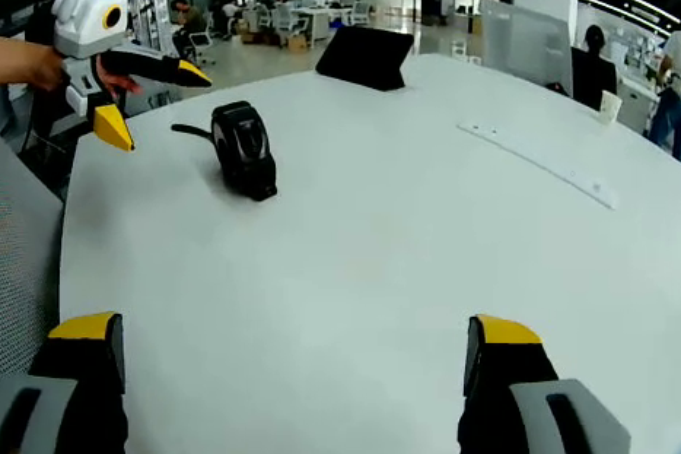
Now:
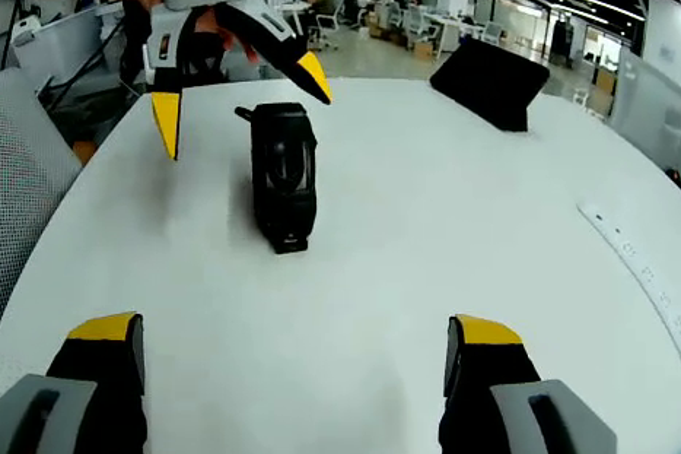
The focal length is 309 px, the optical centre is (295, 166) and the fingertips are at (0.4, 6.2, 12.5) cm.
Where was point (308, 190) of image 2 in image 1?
[266, 154]
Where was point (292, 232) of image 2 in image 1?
[264, 184]
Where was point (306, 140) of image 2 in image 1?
[259, 121]
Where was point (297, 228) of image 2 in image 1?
[267, 180]
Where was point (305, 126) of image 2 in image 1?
[254, 113]
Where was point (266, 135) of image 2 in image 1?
[230, 122]
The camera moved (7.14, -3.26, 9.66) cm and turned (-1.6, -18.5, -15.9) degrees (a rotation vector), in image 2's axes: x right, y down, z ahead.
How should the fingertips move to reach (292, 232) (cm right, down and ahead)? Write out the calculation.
In image 1: (264, 184)
Lens distortion: small
Without the rotation = (264, 184) rotated by (1.6, 18.5, 15.9) degrees = (361, 180)
Shift in x = 361 - 292 = 69 px
Pixels from centre = 361 - 295 = 66 px
Depth = (focal length · move right - pixels from centre · move ahead) / shift = (309 · 7.14 - 66 · 9.66) / 69 = (2206.26 - 637.56) / 69 = 1568.7 / 69 = 22.7 cm
Right of the camera = (x - centre x) · depth / focal length = (292 - 295) · 22.7 / 309 = -0.2 cm
Down from the camera = (y - centre y) · depth / focal length = (232 - 166) · 22.7 / 309 = 4.8 cm
Offset = (right, down, depth) - fingertips = (-0.2, 4.8, 22.7) - (0.4, 6.2, 12.5) = (-0.6, -1.4, 10.2) cm
Would closing now pinch that exact spot? no
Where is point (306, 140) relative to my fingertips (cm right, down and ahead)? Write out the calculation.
In image 1: (259, 121)
Lens distortion: small
Without the rotation = (259, 121) rotated by (1.6, 18.5, 15.9) degrees = (374, 117)
Shift in x = 374 - 306 = 68 px
Pixels from centre = 374 - 295 = 79 px
Depth = (focal length · move right - pixels from centre · move ahead) / shift = (309 · 7.14 - 79 · 9.66) / 68 = (2206.26 - 763.14) / 68 = 1443.12 / 68 = 21.2 cm
Right of the camera = (x - centre x) · depth / focal length = (306 - 295) · 21.2 / 309 = 0.8 cm
Down from the camera = (y - centre y) · depth / focal length = (140 - 166) · 21.2 / 309 = -1.8 cm
Offset = (right, down, depth) - fingertips = (0.8, -1.8, 21.2) - (0.4, 6.2, 12.5) = (0.4, -8.0, 8.7) cm
Would closing now pinch that exact spot? no
